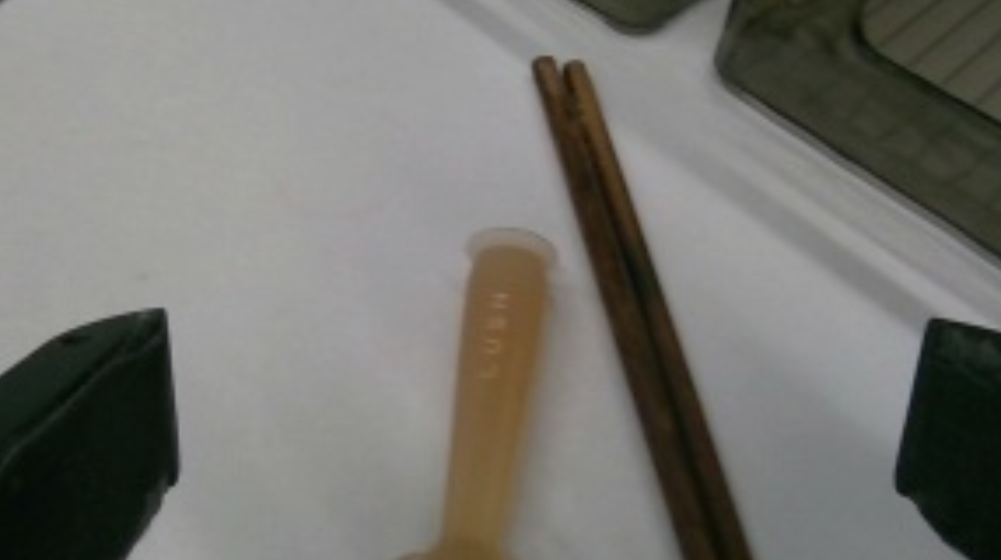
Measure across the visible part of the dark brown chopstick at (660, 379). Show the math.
Actual size ≈ 1.3 cm
Edge pixels: (630, 389), (686, 371)
Size in pixels = sqrt((686 - 630)^2 + (389 - 371)^2) = 59 px
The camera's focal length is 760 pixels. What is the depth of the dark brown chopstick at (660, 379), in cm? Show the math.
Distance from the camera = focal length * actual size / size in pixels = 760 * 1.3 / 59 = 16.7 cm
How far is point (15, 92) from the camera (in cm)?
23.0
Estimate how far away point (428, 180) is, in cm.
20.1
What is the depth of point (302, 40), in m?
0.236
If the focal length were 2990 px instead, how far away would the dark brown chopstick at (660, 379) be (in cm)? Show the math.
Distance from the camera = focal length * actual size / size in pixels = 2990 * 1.3 / 59 = 65.9 cm
